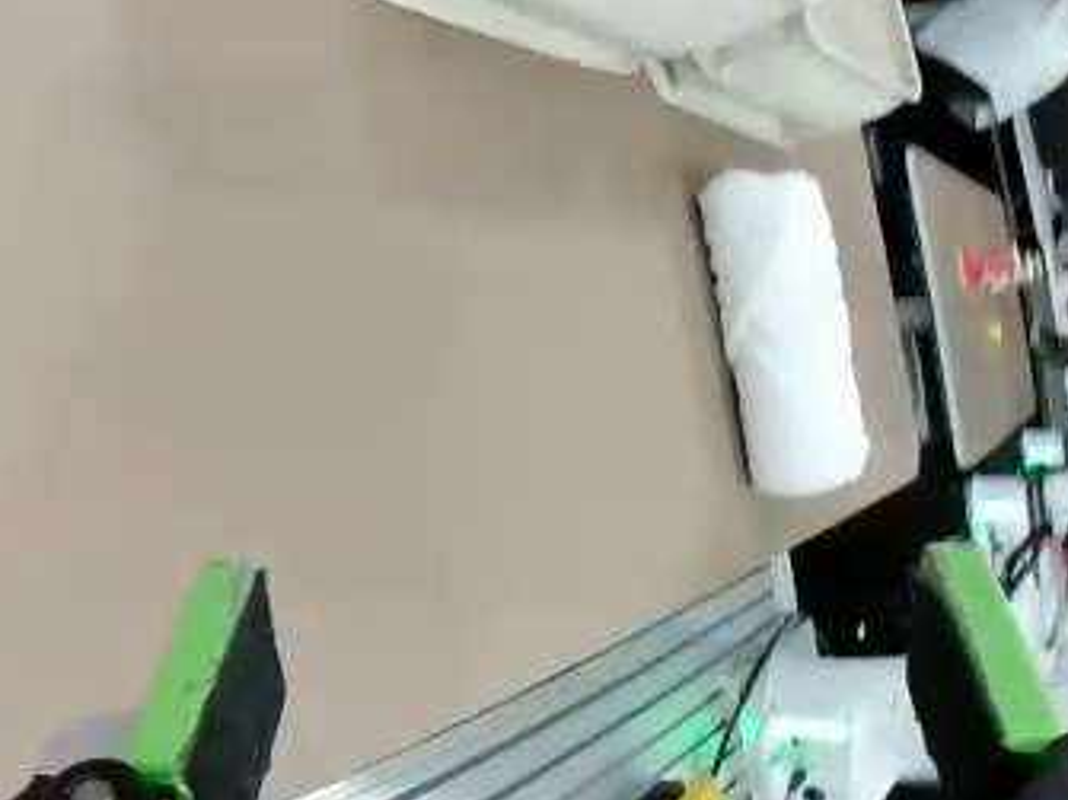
Operator: need width of the white towel at (785, 329)
I need it in cm. A rough figure will do.
Robot: 9 cm
Operator: Work out how far the white towel at (785, 329) is from the camera's viewpoint. I need it in cm. A rough figure will do.
Robot: 73 cm
Operator: real length of the white towel at (785, 329) (cm)? A rough figure will do.
Robot: 21 cm
